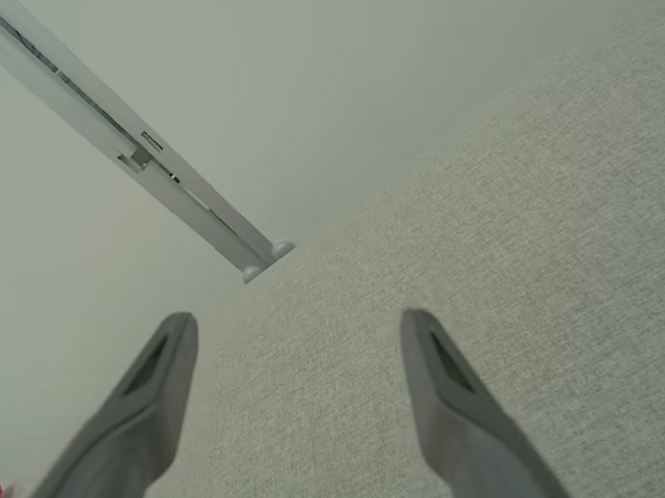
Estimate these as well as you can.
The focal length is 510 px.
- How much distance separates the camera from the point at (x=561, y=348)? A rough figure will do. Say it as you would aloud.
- Twenty-two centimetres
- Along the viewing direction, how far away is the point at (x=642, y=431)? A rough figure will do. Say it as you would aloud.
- Eighteen centimetres
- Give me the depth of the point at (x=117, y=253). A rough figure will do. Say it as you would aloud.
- Eighty-one centimetres
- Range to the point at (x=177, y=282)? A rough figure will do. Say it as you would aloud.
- Eighty-five centimetres
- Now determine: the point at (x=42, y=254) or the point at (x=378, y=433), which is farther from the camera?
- The point at (x=42, y=254)
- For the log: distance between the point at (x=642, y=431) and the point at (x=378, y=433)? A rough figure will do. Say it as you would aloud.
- Eleven centimetres
